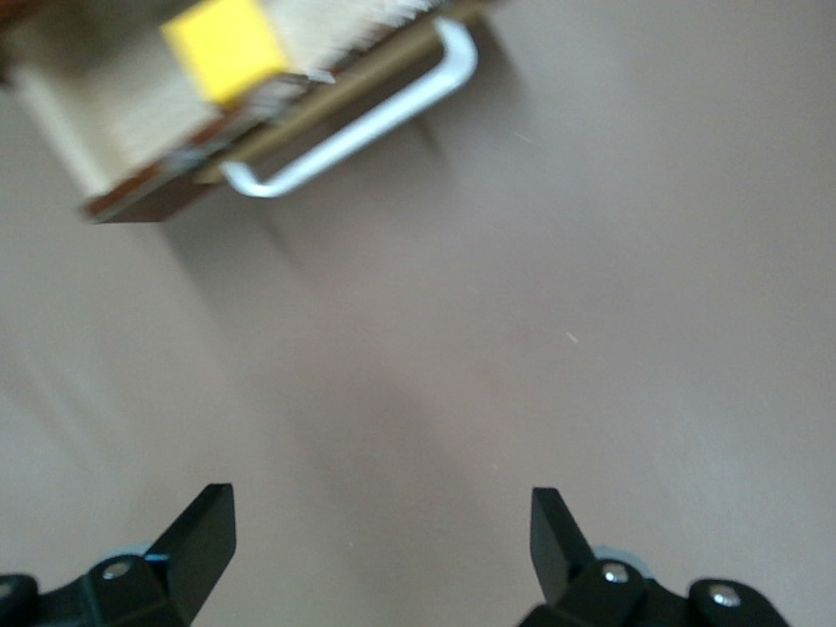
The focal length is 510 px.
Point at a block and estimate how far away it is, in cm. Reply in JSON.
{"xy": [224, 45], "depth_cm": 29.1}
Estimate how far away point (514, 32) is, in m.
0.45
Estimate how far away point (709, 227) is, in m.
0.46
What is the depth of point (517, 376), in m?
0.49
